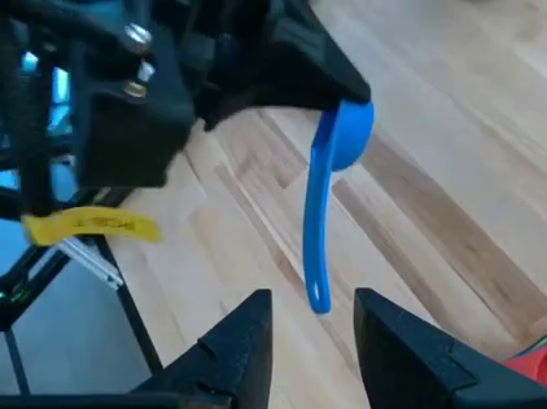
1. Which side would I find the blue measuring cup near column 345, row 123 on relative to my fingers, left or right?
right
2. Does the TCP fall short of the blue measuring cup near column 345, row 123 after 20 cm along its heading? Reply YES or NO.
NO
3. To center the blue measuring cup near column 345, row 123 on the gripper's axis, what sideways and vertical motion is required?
right by 2.3 cm, up by 3.4 cm
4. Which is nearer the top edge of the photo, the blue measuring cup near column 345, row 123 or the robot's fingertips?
the blue measuring cup near column 345, row 123
